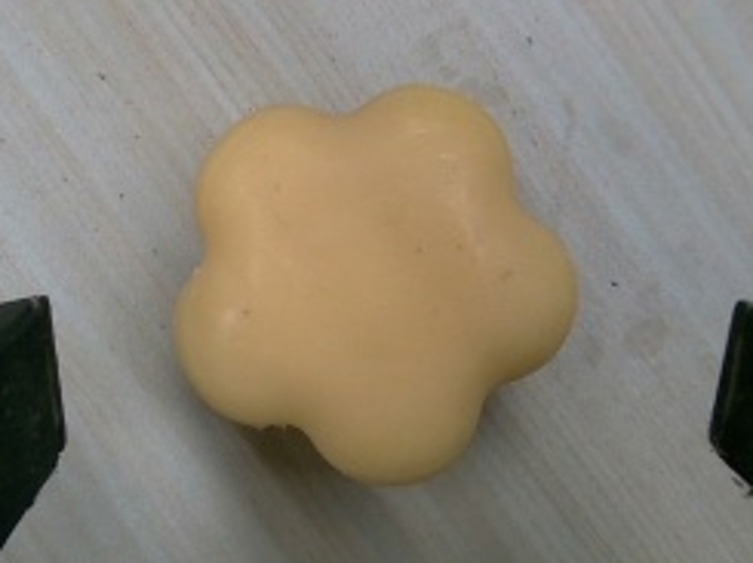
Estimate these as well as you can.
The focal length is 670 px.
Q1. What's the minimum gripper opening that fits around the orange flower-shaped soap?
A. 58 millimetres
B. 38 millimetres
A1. A

